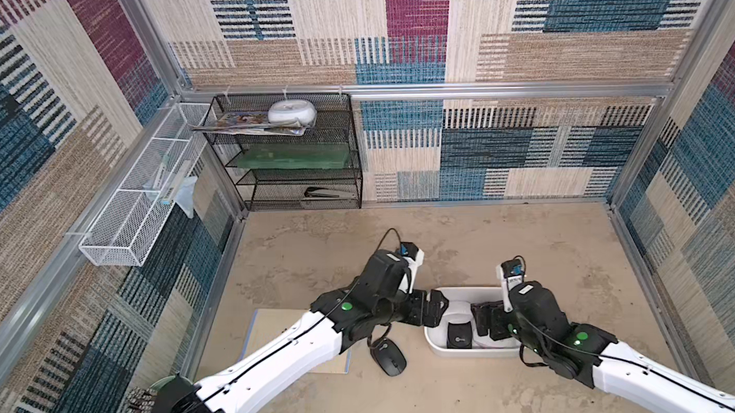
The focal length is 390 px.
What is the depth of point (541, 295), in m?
0.61
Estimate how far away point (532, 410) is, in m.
0.84
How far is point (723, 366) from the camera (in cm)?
85.4
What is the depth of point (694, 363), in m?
0.94
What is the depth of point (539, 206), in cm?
122.2
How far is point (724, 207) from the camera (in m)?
0.83
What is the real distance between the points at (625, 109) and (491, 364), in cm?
74.1
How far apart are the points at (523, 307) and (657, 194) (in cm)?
69.8
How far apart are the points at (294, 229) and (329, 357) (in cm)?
70.2
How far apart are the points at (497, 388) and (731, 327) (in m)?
0.51
